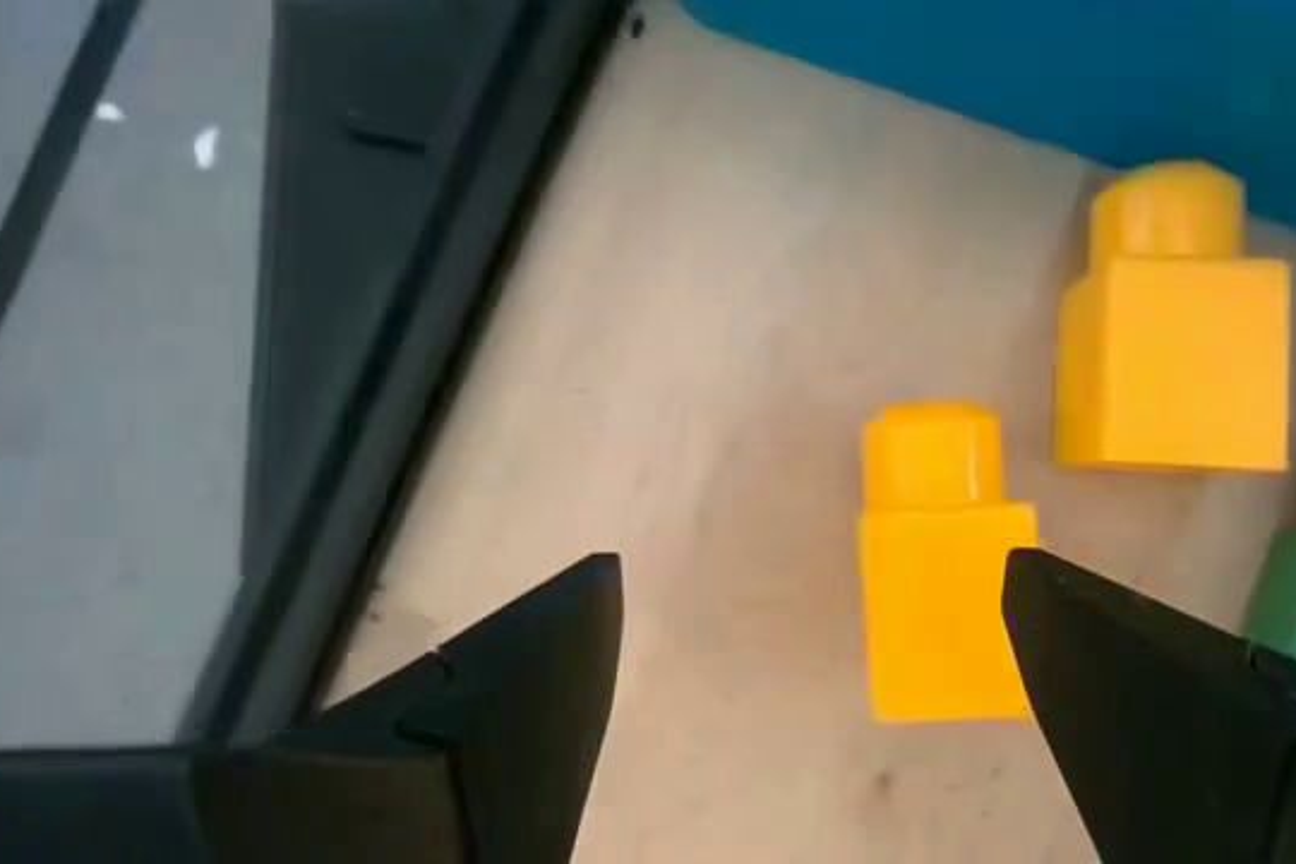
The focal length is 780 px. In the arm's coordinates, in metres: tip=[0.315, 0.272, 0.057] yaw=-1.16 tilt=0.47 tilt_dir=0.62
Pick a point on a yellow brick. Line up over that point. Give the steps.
Yellow brick: at (942, 565)
Where the gripper would land: (815, 558)
Error right in the image ≈ 0.022 m
Error up in the image ≈ 0.000 m
Image right, in the arm's axes = (cos(yaw), sin(yaw)) = (cos(-1.16), sin(-1.16)) = (0.399, -0.917)
Image up, in the arm's axes = (-sin(yaw), cos(yaw)) = (0.917, 0.399)
Move = error right * image right + error up * image up = 0.022 * (0.399, -0.917) + 0.000 * (0.917, 0.399) = (0.009, -0.020) m
New position = tip + move = (0.315, 0.272) + (0.009, -0.020) = (0.324, 0.252) m
Length of the move = sqrt(0.009^2 + (-0.020)^2) = 0.022 m
Lined up to begin with (within 0.02 m)? 0.022 >= 0.02, so no
